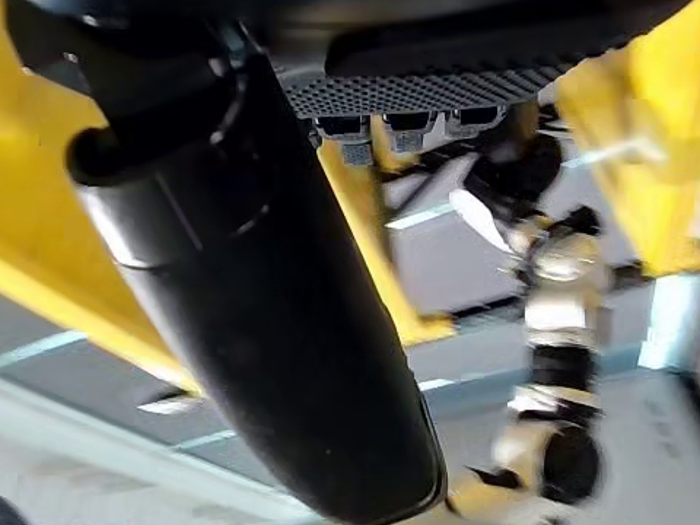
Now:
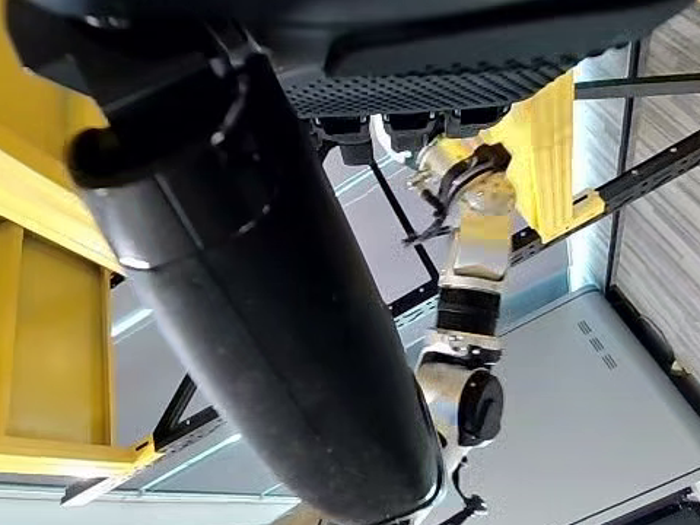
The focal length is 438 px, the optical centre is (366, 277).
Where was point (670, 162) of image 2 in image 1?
out of view
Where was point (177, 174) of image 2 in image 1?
on the gripper
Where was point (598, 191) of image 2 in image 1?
out of view
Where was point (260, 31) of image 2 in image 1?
on the gripper
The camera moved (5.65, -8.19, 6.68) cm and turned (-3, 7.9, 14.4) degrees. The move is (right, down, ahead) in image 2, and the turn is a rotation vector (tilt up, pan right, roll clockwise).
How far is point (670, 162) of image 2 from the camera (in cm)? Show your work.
In image 1: out of view, so can't triangulate
Estimated depth: about 68.4 cm
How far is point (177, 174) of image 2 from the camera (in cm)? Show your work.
In image 1: it moves with the camera, so can't triangulate
Estimated depth: about 4.9 cm
